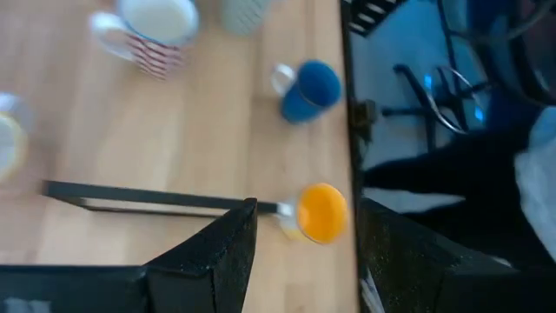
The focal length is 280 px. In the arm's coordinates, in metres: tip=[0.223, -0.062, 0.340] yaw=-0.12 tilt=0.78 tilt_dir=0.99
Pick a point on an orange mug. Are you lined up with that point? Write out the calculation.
Orange mug: pixel (321, 211)
Where the gripper would land if it went straight down: (191, 244)
Gap right in the image ≈ 0.164 m
Gap up in the image ≈ 0.045 m
Image right, in the arm's axes = (cos(yaw), sin(yaw)) = (cos(-0.12), sin(-0.12)) = (0.993, -0.120)
Image up, in the arm's axes = (-sin(yaw), cos(yaw)) = (0.120, 0.993)
Move = gap right × image right + gap up × image up = 0.164 × (0.993, -0.120) + 0.045 × (0.120, 0.993) = (0.168, 0.025) m
New position = tip + move = (0.223, -0.062) + (0.168, 0.025) = (0.391, -0.037) m
Length of the move = √(0.168² + 0.025²) = 0.170 m
Lined up (within 0.02 m)? 0.170 ≥ 0.02, so no
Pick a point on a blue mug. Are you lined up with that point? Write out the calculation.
Blue mug: pixel (309, 87)
Where the gripper would land if it went straight down: (191, 244)
Gap right in the image ≈ 0.158 m
Gap up in the image ≈ 0.258 m
Image right, in the arm's axes = (cos(yaw), sin(yaw)) = (cos(-0.12), sin(-0.12)) = (0.993, -0.120)
Image up, in the arm's axes = (-sin(yaw), cos(yaw)) = (0.120, 0.993)
Move = gap right × image right + gap up × image up = 0.158 × (0.993, -0.120) + 0.258 × (0.120, 0.993) = (0.188, 0.237) m
New position = tip + move = (0.223, -0.062) + (0.188, 0.237) = (0.411, 0.175) m
Length of the move = √(0.188² + 0.237²) = 0.303 m
Lined up (within 0.02 m)? 0.303 ≥ 0.02, so no
